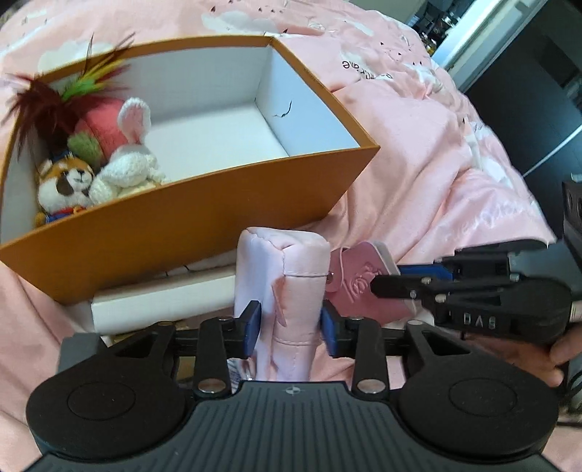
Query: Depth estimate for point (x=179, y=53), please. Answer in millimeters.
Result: It's roughly 228 millimeters from the lens.
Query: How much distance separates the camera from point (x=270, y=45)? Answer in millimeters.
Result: I'd estimate 274 millimeters.
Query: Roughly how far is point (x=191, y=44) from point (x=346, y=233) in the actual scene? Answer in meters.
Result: Close to 0.276 meters.
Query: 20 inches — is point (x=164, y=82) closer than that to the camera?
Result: Yes.
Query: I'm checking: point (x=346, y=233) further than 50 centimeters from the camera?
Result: No.
